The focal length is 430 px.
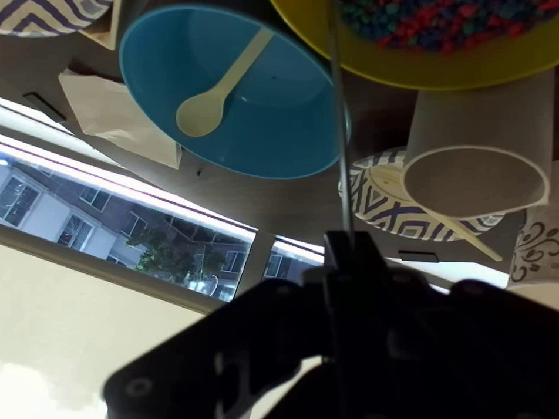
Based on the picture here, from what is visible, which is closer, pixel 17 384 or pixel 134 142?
pixel 134 142

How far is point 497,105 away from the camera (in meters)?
0.233

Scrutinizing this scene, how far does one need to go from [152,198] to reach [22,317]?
0.413 meters

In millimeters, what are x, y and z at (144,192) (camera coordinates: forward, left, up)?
(1118, 355, 44)

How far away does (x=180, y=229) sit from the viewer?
3.857 feet

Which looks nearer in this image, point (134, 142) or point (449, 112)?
point (449, 112)

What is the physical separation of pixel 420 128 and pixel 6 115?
1.087 meters

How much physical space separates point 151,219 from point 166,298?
1.090 ft

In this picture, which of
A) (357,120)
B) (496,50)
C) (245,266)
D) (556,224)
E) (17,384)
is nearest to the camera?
(496,50)

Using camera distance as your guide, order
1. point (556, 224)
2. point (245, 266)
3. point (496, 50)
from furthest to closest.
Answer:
1. point (245, 266)
2. point (556, 224)
3. point (496, 50)

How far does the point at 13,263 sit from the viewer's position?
0.895m

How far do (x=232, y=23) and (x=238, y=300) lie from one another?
0.268 meters

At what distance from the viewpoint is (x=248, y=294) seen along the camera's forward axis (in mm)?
117

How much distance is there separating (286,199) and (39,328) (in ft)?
2.055

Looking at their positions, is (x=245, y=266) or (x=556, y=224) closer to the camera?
(x=556, y=224)

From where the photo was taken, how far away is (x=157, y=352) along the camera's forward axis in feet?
0.307

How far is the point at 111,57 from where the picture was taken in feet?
1.348

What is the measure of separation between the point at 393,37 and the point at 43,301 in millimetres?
885

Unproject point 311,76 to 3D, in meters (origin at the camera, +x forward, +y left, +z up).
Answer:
(0.346, -0.025, 0.107)

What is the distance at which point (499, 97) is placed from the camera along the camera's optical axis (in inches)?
9.25

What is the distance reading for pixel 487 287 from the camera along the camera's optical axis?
0.122 metres

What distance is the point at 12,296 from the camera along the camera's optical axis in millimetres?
871

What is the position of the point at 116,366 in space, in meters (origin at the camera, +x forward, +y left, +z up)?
(0.845, 0.324, -0.312)
